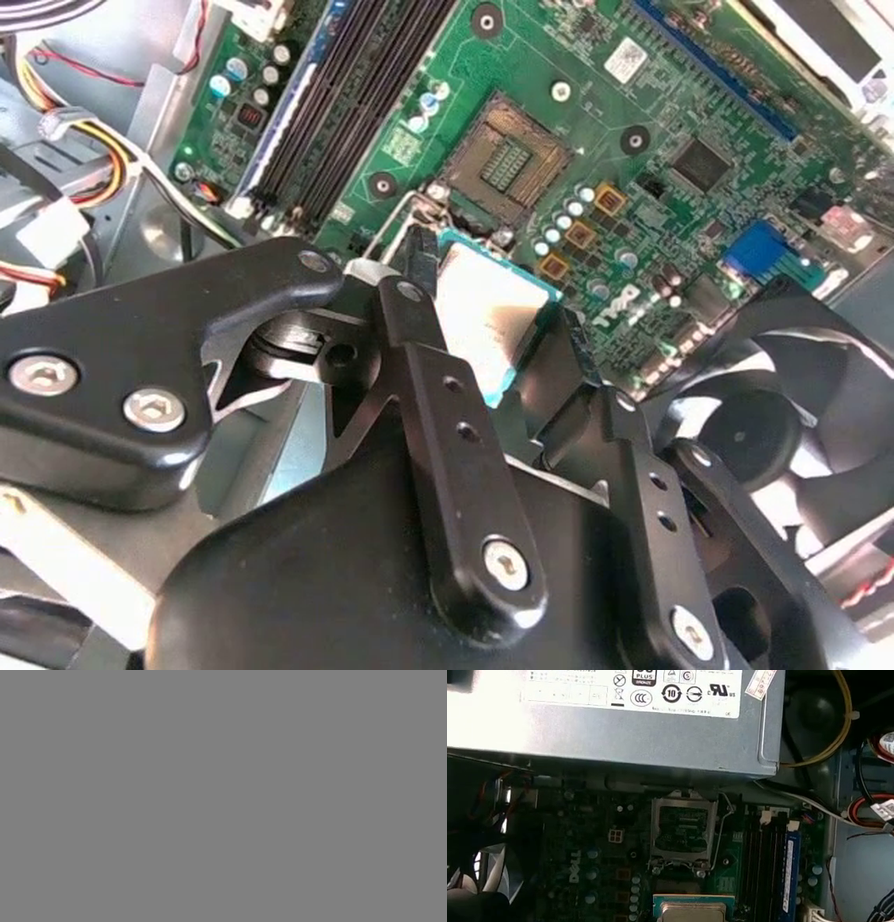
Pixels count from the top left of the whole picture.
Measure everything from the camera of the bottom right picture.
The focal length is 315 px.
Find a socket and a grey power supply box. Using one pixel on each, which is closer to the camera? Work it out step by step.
Socket: pixel (682, 828), depth ≈ 25.1 cm
Grey power supply box: pixel (603, 683), depth ≈ 11.3 cm
Comparison: 11.3 < 25.1
Closer: grey power supply box
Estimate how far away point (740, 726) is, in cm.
11.4
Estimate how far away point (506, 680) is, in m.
0.112
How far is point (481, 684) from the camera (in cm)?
11.2
